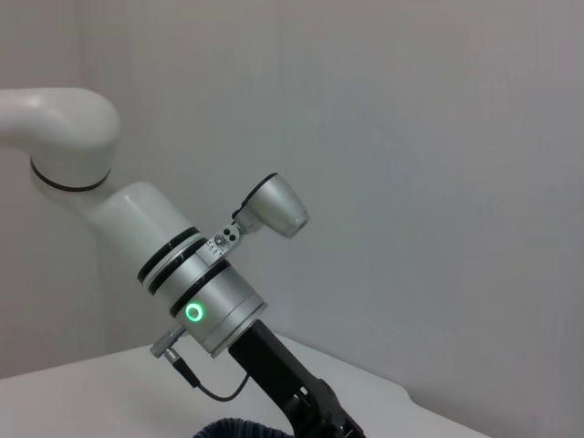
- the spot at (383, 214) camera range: 64.6 cm
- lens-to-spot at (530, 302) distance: 51.3 cm
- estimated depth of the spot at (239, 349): 43.8 cm
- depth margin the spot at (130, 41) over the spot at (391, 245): 48.6 cm
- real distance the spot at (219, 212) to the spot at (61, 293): 71.0 cm
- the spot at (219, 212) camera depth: 93.6 cm
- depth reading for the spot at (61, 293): 142.7 cm
